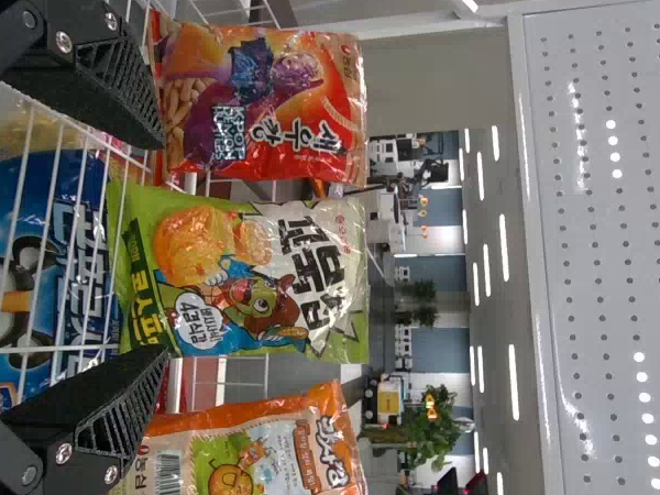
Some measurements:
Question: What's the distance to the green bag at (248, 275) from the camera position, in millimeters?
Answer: Maybe 375 millimeters.

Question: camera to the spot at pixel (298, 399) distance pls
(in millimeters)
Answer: It's about 405 millimeters away.

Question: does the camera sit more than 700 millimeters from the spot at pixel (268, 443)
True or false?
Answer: False.

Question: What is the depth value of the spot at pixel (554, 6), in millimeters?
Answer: Somewhere near 430 millimeters.

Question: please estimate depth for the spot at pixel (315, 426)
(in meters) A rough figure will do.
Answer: Depth: 0.39 meters.

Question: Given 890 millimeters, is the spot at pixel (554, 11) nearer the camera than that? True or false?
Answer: True.

